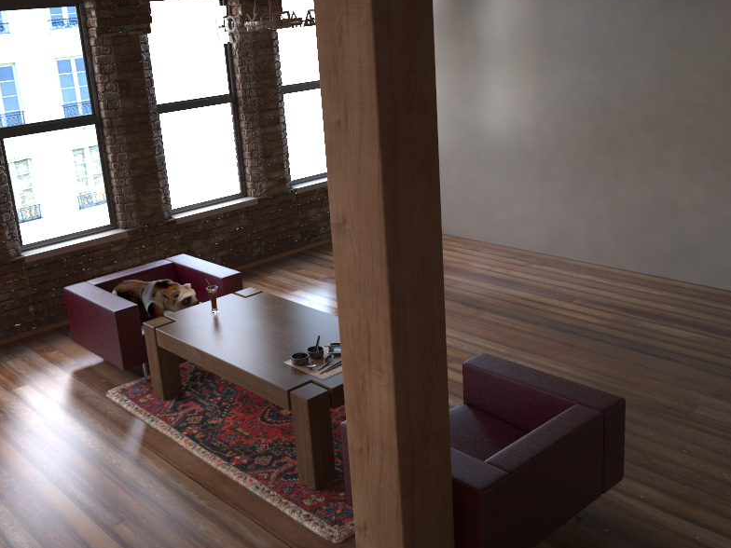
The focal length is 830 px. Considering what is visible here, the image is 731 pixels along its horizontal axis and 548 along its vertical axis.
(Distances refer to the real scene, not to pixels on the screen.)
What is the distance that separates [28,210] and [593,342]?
4.72m

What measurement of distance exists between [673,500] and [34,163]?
216 inches

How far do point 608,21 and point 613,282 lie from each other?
2.24 metres

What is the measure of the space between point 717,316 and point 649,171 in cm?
143

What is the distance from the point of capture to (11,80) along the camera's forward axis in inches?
261

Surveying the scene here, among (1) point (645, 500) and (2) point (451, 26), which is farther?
(2) point (451, 26)

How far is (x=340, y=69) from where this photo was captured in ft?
9.17

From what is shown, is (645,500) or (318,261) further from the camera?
(318,261)

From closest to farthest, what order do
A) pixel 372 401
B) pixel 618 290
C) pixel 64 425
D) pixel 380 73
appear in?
pixel 380 73 → pixel 372 401 → pixel 64 425 → pixel 618 290

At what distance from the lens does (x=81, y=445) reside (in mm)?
5095

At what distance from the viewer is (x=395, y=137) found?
2794mm

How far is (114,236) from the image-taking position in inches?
288

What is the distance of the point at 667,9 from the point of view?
670cm

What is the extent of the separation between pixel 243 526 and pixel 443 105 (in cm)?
559

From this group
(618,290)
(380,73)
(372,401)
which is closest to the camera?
(380,73)

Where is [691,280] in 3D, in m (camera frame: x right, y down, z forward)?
(2.77, 0.06, 7.18)

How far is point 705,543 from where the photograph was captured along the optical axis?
12.8 feet

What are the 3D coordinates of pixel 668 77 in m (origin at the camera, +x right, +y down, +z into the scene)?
(2.48, -1.61, 6.85)

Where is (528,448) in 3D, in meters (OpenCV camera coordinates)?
(0.70, 0.75, 3.63)

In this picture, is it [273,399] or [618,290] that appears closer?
[273,399]

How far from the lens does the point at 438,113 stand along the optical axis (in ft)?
28.7

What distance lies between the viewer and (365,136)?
2789mm

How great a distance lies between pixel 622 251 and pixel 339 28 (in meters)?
5.44
